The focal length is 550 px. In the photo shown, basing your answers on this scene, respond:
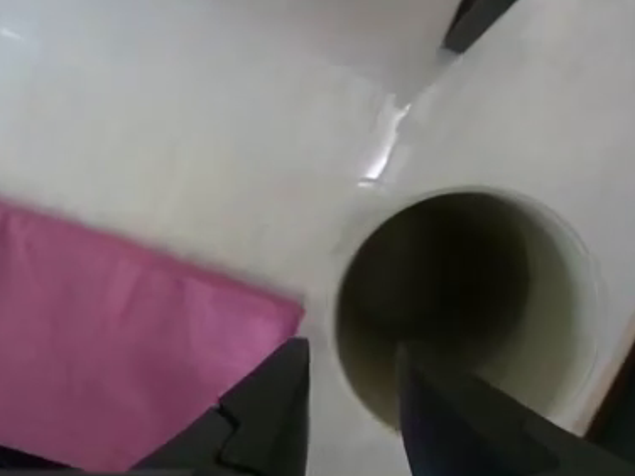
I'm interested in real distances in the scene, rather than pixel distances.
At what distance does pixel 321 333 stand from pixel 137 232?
10.9cm

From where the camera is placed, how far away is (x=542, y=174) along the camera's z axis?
0.931ft

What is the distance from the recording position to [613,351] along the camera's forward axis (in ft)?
0.961

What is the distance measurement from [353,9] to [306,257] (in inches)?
4.91

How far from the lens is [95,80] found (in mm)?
273

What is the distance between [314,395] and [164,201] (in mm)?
129

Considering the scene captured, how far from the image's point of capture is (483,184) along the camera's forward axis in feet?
0.931

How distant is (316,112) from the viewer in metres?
0.277

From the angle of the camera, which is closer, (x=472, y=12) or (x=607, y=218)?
(x=472, y=12)

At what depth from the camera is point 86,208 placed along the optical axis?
10.95 inches

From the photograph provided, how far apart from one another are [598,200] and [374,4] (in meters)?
0.152

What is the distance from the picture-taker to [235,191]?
0.280 m

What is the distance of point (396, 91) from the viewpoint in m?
0.278

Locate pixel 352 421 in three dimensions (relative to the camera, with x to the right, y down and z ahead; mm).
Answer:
(19, 100, 293)

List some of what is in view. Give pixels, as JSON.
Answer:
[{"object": "small dark olive cup", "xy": [461, 302]}]

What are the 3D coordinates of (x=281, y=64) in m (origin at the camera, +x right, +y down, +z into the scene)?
(-0.018, -0.085, 0.275)
